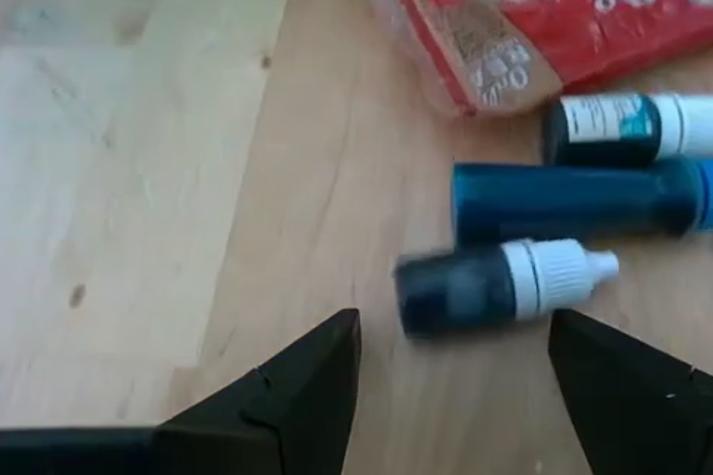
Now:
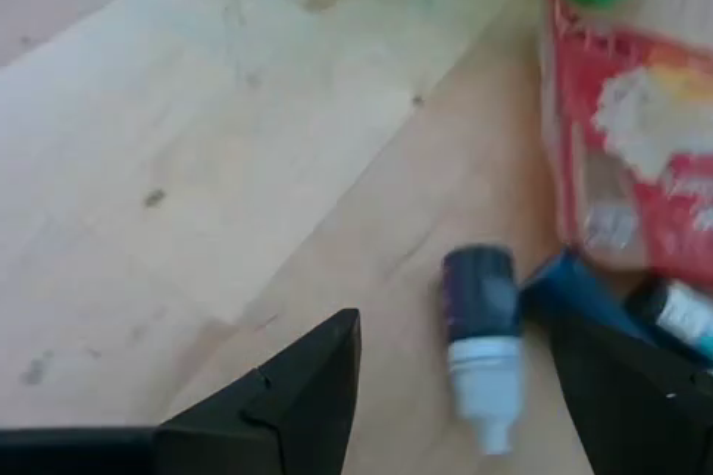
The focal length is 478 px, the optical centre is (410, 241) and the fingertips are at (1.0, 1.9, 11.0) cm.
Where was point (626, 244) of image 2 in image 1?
[528, 77]
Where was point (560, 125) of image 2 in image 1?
[402, 2]
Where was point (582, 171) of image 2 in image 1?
[446, 32]
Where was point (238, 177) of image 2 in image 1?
[139, 233]
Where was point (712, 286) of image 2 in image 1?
[646, 60]
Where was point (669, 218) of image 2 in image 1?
[566, 20]
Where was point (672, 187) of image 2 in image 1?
out of view
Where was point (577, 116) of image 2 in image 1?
out of view
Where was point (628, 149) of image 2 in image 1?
out of view
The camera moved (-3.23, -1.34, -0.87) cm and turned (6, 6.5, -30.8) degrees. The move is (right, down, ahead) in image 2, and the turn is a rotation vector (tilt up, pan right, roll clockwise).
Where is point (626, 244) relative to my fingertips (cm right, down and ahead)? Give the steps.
Match in image 1: (528, 77)
Lens distortion: small
Without the rotation = (528, 77) rotated by (-6, -6.5, 30.8) degrees = (523, 197)
Shift in x = 523 - 626 = -103 px
Pixels from centre = 523 - 410 = 113 px
Depth = (focal length × move right - pixels from centre × move ahead) / shift = (478 × (-3.23) - 113 × (-0.87)) / (-103) = (-1543.94 - (-98.31)) / (-103) = -1445.63 / (-103) = 14.0 cm
Right of the camera = (x - centre x) × depth / focal length = (626 - 410) × 14.0 / 478 = 6.3 cm
Down from the camera = (y - centre y) × depth / focal length = (244 - 241) × 14.0 / 478 = 0.1 cm
From the fingertips = (right, down, depth) - fingertips = (6.3, 0.1, 14.0) - (1.0, 1.9, 11.0) = (5.3, -1.8, 3.0) cm
Between the fingers? no
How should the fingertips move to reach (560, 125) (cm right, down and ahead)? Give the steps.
Match in image 1: (402, 2)
Lens distortion: small
Without the rotation = (402, 2) rotated by (-6, -6.5, 30.8) degrees = (457, 75)
Shift in x = 457 - 560 = -103 px
Pixels from centre = 457 - 410 = 47 px
Depth = (focal length × move right - pixels from centre × move ahead) / shift = (478 × (-3.23) - 47 × (-0.87)) / (-103) = (-1543.94 - (-40.89)) / (-103) = -1503.05 / (-103) = 14.6 cm
Right of the camera = (x - centre x) × depth / focal length = (560 - 410) × 14.6 / 478 = 4.6 cm
Down from the camera = (y - centre y) × depth / focal length = (125 - 241) × 14.6 / 478 = -3.5 cm
From the fingertips = (right, down, depth) - fingertips = (4.6, -3.5, 14.6) - (1.0, 1.9, 11.0) = (3.6, -5.4, 3.6) cm
Between the fingers? no
